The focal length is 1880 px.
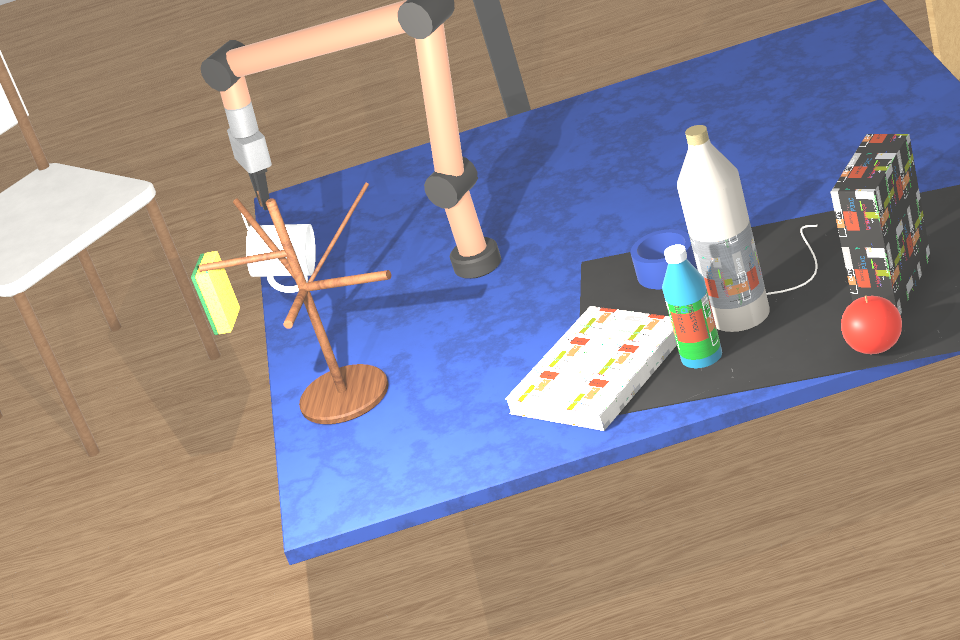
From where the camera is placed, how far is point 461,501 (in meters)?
2.584

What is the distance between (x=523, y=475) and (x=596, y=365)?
0.723 ft

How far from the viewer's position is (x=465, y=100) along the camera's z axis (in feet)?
16.964

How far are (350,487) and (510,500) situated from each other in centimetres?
96.5

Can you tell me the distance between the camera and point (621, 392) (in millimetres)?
2634

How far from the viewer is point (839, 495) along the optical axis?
3343mm

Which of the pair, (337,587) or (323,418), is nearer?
(323,418)

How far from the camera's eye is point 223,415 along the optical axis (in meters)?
4.138

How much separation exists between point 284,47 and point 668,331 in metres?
0.791

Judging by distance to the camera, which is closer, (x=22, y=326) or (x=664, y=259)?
(x=664, y=259)

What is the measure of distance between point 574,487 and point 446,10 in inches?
43.74

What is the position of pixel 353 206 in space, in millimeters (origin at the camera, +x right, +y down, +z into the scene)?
(-189, -170, 2810)

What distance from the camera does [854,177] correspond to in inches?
101.59

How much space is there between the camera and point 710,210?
8.593 ft

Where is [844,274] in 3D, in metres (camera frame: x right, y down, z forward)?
(0.538, -0.067, 2.773)

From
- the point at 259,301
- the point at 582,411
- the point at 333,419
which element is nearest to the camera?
the point at 582,411

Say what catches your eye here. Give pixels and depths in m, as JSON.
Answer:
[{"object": "sponge", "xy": [216, 295], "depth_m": 2.738}]

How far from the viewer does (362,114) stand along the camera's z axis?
17.324ft
